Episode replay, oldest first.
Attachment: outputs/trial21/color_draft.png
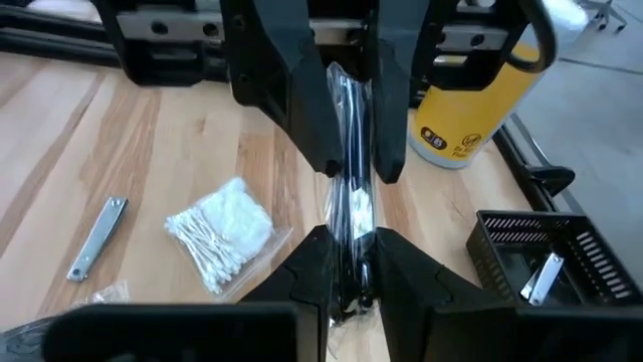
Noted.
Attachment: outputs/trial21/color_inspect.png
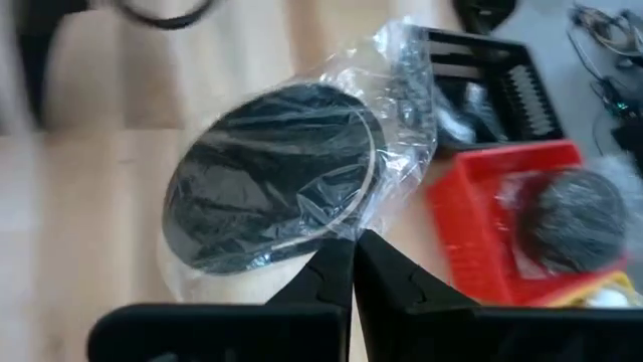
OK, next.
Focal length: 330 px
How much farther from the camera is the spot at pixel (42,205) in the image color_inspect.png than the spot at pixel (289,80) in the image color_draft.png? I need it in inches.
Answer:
3.0
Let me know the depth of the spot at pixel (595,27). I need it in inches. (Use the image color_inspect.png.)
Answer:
103.9
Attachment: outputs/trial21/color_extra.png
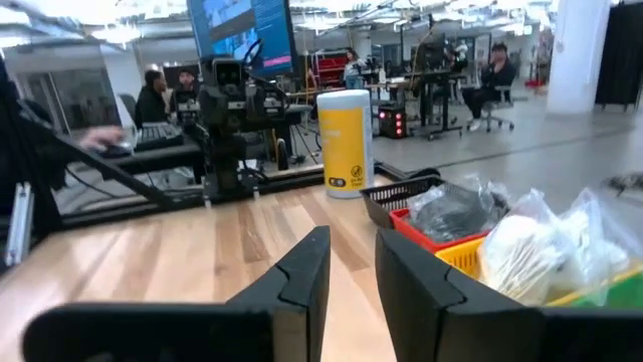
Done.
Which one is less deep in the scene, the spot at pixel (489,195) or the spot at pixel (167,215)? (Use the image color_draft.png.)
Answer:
spot at pixel (167,215)
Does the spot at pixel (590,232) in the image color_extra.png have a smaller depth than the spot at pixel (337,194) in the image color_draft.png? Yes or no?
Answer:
no
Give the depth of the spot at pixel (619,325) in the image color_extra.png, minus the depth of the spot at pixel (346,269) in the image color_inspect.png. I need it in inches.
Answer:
-1.5
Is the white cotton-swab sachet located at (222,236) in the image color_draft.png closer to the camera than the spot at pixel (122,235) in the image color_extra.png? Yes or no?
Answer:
yes
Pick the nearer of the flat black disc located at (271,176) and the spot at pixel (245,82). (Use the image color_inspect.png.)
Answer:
flat black disc located at (271,176)
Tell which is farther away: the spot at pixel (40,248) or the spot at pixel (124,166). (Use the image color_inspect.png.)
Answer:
spot at pixel (124,166)
